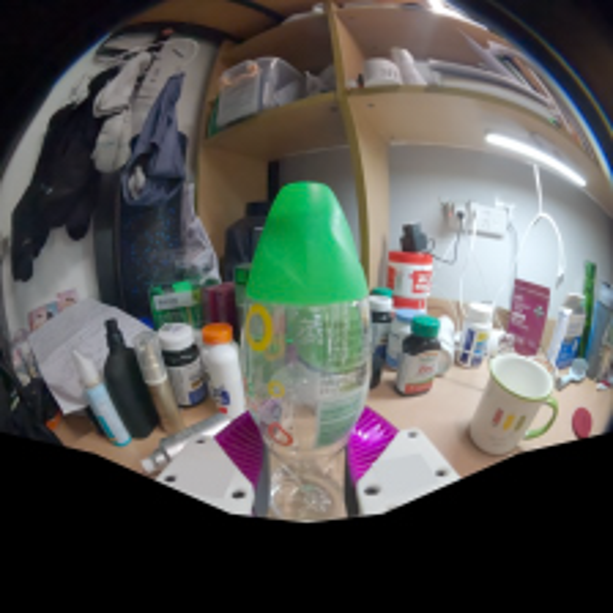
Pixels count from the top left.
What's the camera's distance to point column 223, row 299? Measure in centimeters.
It's about 33 cm away.
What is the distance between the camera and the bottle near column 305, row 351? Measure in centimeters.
The depth is 8 cm.
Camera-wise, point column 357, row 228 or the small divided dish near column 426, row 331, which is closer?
I don't see a small divided dish.
